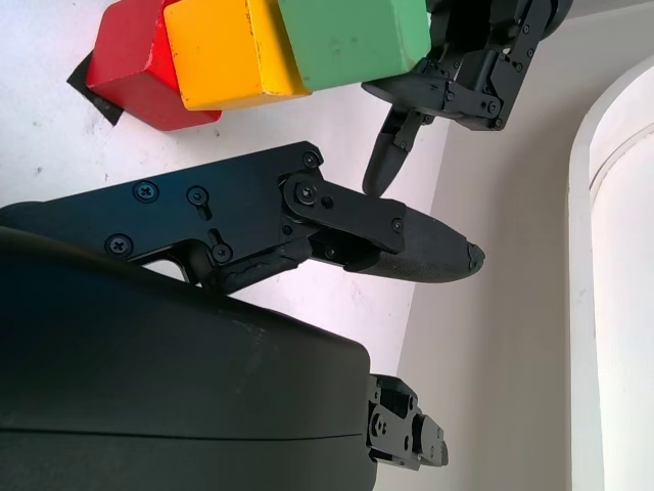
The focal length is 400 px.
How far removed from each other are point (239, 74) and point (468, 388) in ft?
2.498

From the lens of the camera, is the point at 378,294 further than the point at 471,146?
No

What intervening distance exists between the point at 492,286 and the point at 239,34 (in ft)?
2.671

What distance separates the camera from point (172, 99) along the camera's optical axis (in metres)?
0.203

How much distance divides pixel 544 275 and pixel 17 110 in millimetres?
892

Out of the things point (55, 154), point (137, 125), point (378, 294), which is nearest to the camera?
point (55, 154)

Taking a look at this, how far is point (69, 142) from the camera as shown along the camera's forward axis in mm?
202

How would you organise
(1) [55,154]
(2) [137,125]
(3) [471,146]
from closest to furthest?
1. (1) [55,154]
2. (2) [137,125]
3. (3) [471,146]

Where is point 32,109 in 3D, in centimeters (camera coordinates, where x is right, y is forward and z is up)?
(-14.1, 18.6, 6.4)

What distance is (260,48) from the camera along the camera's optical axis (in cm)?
17.0

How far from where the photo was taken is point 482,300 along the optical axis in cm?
85.9

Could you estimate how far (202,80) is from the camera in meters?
0.186

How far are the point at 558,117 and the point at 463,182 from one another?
1.015 ft

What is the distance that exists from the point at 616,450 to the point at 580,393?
0.694 ft

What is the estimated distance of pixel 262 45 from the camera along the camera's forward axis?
0.560ft

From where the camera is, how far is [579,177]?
78.4cm

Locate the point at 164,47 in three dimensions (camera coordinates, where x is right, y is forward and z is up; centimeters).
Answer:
(-8.0, 18.5, 9.2)

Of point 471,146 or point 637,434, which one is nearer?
point 637,434

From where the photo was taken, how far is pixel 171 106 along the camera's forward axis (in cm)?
21.1

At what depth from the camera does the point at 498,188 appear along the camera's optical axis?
992mm

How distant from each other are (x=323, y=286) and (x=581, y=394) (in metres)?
0.411

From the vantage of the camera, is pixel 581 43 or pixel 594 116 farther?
pixel 581 43

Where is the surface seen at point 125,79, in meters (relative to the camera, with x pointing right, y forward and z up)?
(-0.100, 0.190, 0.080)
